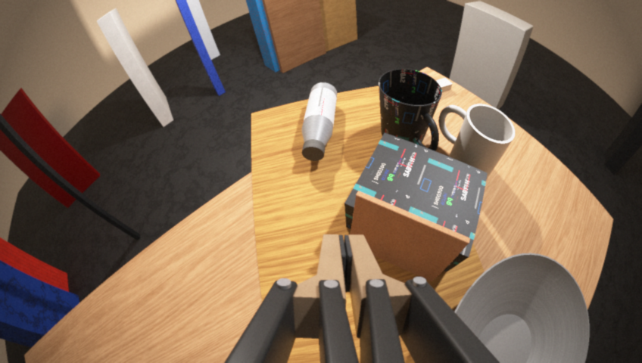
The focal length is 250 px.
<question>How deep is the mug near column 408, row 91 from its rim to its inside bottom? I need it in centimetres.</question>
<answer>9</answer>
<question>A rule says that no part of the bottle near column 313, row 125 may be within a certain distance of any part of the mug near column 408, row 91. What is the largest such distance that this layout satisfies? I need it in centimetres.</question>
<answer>7</answer>
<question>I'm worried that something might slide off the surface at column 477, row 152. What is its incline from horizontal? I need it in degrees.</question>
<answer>90</answer>
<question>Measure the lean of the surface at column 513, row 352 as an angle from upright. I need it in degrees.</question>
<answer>90</answer>
